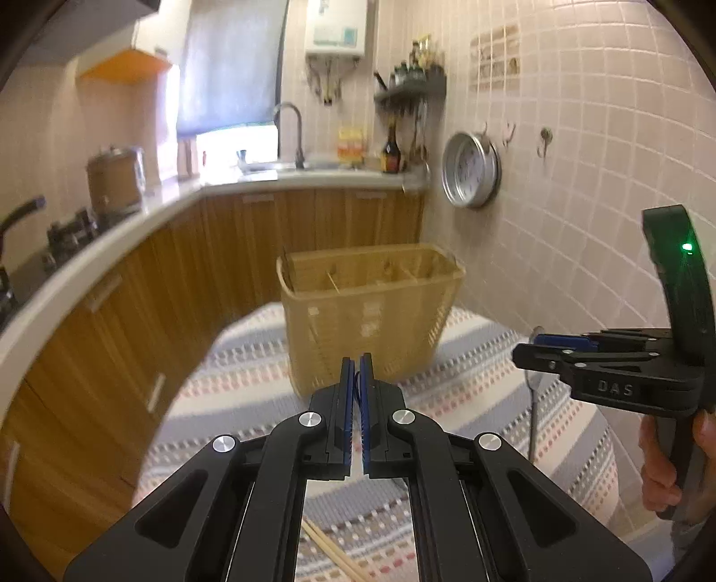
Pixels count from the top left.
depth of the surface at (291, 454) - 6 cm
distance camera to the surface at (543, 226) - 57 cm
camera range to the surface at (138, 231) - 54 cm
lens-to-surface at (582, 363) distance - 11 cm
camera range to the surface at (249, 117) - 131 cm
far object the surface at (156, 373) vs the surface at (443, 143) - The surface at (443, 143)
